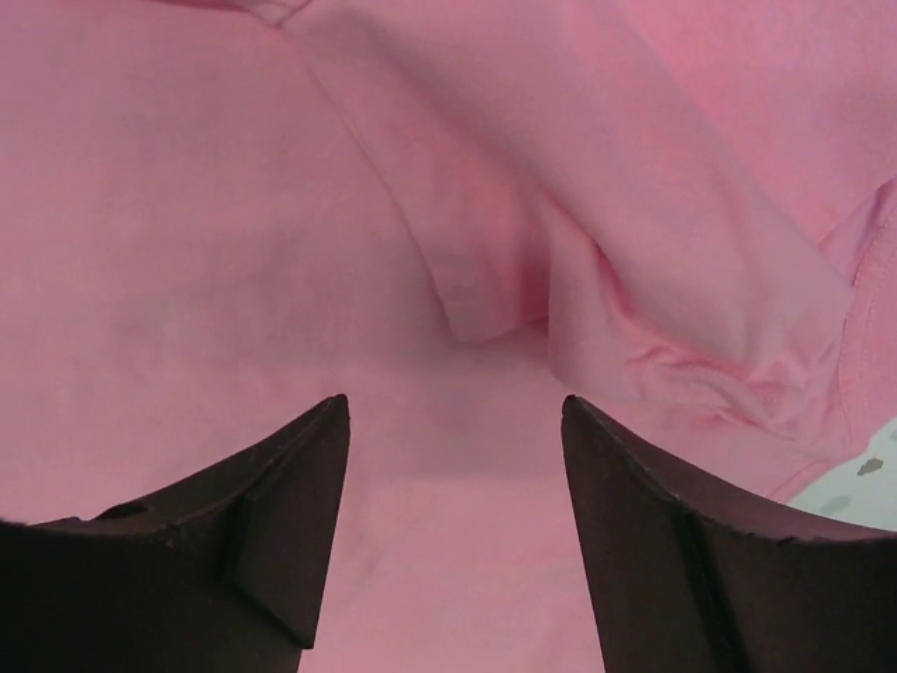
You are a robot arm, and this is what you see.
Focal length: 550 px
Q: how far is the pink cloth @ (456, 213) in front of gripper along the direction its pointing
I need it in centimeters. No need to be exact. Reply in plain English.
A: Counting only the direction the gripper points, the pink cloth @ (456, 213) is ahead of the jaw tips by 6cm.
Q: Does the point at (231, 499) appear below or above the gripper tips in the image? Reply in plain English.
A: The point at (231, 499) appears below the gripper tips in the image.
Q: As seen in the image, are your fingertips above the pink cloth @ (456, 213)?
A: No.
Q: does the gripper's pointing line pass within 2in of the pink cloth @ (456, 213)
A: yes
